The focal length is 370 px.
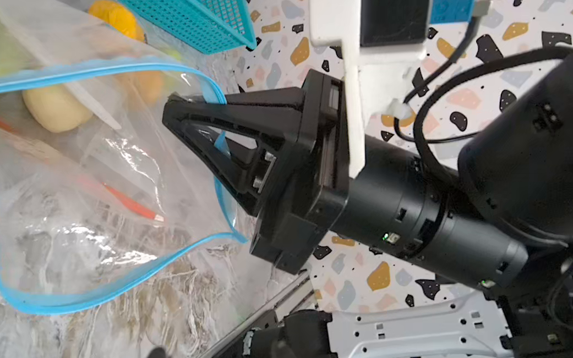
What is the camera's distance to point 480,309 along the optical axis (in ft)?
1.544

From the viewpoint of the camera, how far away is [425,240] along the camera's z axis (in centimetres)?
20.7

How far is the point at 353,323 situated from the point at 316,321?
0.049 metres

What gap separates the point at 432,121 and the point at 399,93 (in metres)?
0.688

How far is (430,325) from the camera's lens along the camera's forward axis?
0.490 metres

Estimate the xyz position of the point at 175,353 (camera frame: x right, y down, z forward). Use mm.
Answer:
(-142, 203, 459)

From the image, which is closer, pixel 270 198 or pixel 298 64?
pixel 270 198

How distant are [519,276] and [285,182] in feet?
0.429

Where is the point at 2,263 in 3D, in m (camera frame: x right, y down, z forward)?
(-0.255, 0.071, 0.299)

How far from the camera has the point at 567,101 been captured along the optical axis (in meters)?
0.161

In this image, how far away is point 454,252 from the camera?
0.207 metres

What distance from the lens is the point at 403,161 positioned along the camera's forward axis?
20.7 centimetres

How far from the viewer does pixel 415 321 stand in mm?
498

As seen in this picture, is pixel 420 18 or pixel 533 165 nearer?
pixel 420 18

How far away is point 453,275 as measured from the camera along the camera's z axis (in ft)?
0.713

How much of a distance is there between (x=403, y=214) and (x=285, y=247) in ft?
0.201

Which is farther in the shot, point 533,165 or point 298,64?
point 298,64

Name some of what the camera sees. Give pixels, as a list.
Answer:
- clear zip-top bag (73,184)
- orange-red stick (124,198)
